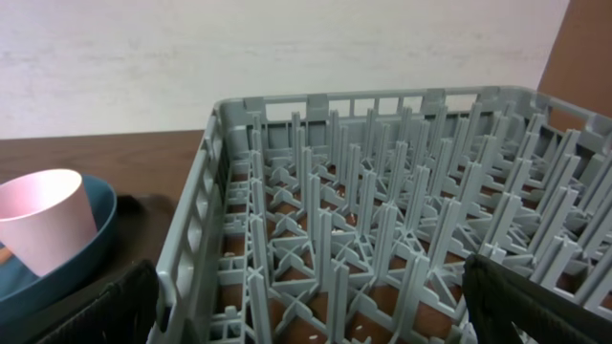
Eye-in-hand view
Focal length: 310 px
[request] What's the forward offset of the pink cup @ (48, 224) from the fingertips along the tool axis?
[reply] Along the tool axis, the pink cup @ (48, 224) sits beyond the tool tip by 0.138 m.
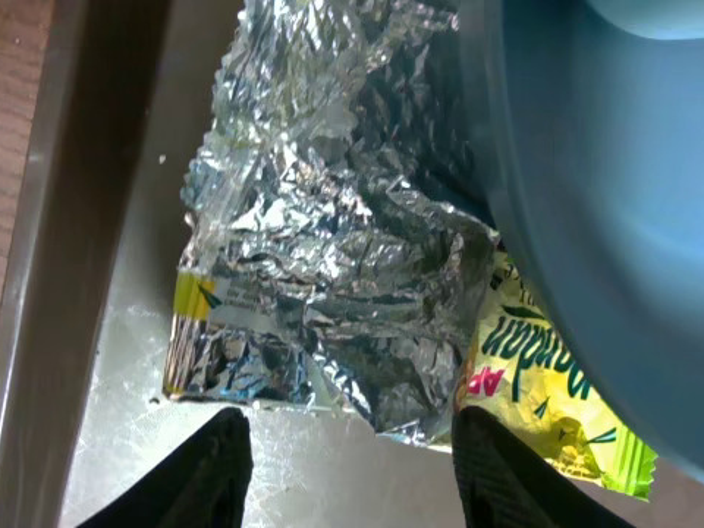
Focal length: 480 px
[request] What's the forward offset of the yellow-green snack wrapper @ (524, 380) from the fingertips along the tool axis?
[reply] Along the tool axis, the yellow-green snack wrapper @ (524, 380) sits beyond the tool tip by 0.025 m.
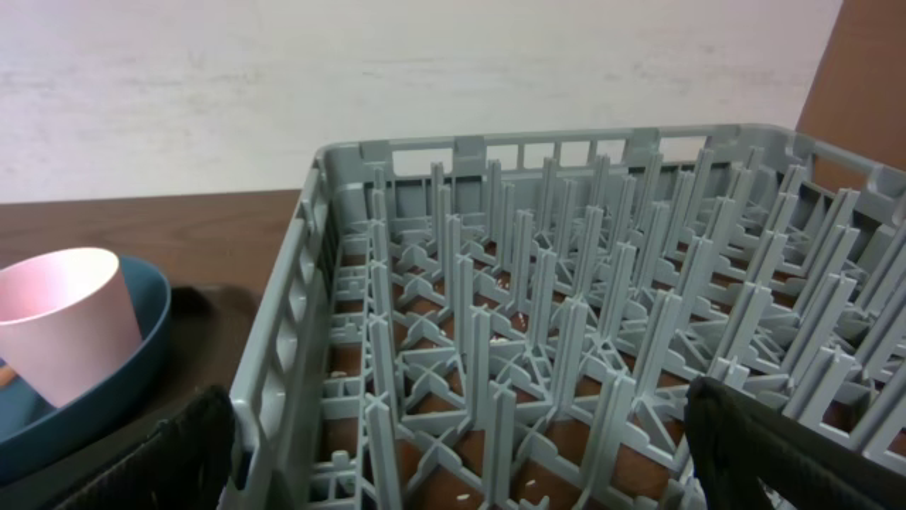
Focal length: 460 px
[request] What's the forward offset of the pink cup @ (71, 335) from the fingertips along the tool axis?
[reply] Along the tool axis, the pink cup @ (71, 335) sits beyond the tool tip by 0.138 m.
